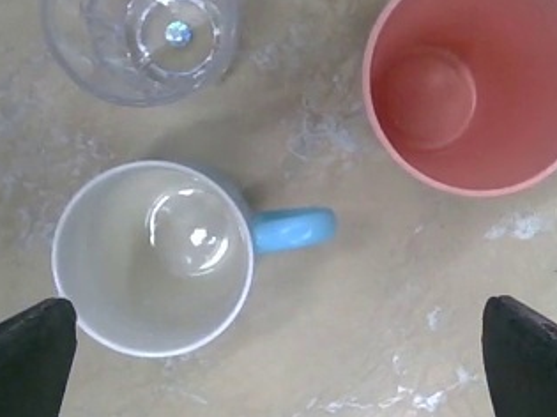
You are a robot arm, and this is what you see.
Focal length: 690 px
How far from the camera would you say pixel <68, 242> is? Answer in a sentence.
The camera sees pixel <68, 242> at a depth of 294mm.
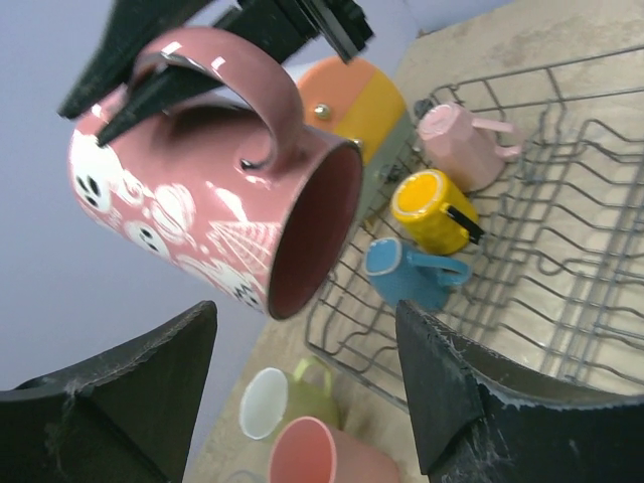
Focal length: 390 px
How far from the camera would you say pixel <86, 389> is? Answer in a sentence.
The camera sees pixel <86, 389> at a depth of 69mm.
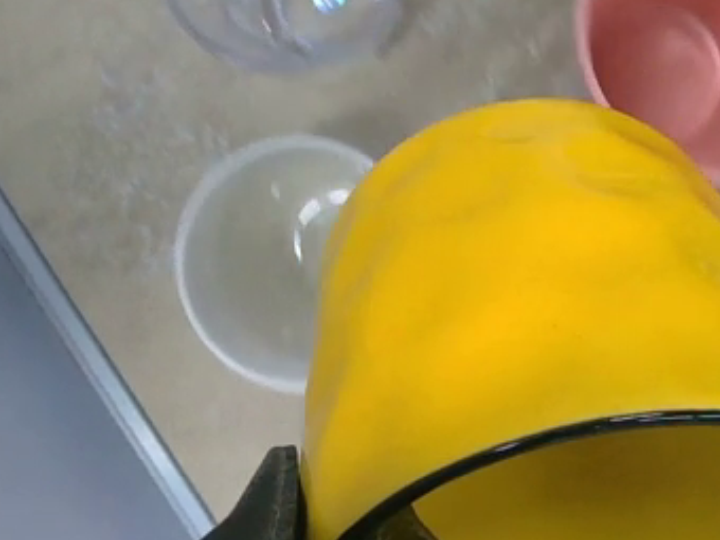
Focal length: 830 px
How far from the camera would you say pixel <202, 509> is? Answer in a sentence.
The camera sees pixel <202, 509> at a depth of 395mm.
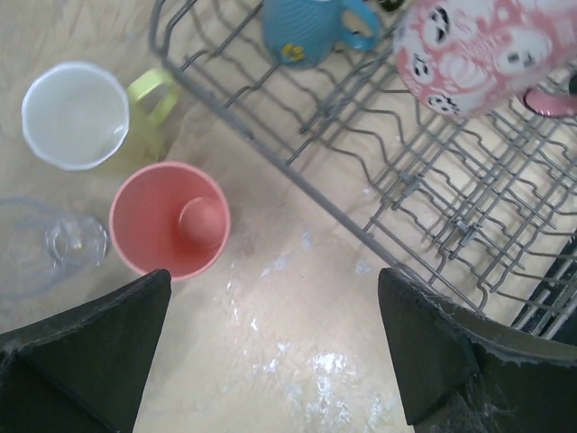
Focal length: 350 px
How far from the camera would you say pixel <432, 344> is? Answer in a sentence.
The camera sees pixel <432, 344> at a depth of 93mm.
